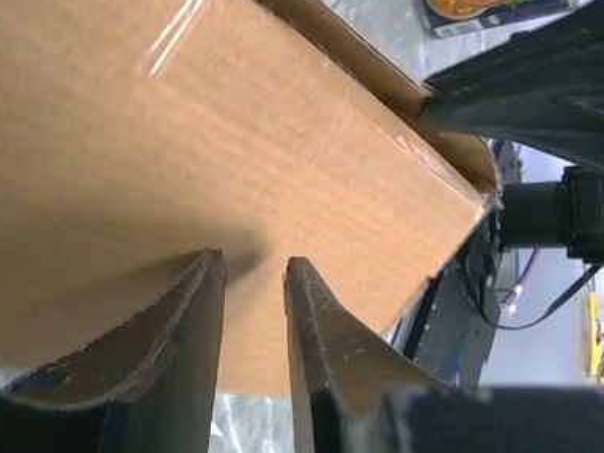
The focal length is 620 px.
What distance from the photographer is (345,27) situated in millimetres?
136

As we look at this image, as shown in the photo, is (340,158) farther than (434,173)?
No

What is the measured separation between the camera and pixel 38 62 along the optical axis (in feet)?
0.325

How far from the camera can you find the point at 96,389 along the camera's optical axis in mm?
71

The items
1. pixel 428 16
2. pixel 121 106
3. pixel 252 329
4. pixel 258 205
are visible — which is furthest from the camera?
pixel 428 16

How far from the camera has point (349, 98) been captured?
14.7cm

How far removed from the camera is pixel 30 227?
11.5cm

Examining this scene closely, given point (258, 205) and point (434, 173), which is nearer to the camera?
point (258, 205)

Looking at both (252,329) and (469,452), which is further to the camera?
(252,329)

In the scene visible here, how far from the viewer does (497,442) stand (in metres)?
0.033

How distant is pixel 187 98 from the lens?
0.393ft

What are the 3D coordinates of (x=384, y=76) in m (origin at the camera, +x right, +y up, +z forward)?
(0.021, 0.038, 0.153)

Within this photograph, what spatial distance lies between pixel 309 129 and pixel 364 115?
1.7 centimetres

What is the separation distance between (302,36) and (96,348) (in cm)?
7.7

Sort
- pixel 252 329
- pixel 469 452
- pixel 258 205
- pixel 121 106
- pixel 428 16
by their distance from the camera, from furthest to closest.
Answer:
pixel 428 16 > pixel 252 329 > pixel 258 205 > pixel 121 106 > pixel 469 452

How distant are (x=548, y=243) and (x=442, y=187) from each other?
0.413 metres

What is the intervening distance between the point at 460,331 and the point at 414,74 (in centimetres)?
21.4

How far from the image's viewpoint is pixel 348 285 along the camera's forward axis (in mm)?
190

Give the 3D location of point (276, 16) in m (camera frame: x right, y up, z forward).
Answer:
(-0.005, 0.043, 0.123)

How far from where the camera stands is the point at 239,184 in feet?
0.462

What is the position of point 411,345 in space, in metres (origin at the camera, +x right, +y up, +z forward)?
(0.081, -0.087, 0.464)

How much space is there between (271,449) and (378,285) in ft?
0.496

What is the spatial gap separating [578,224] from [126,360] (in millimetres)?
516
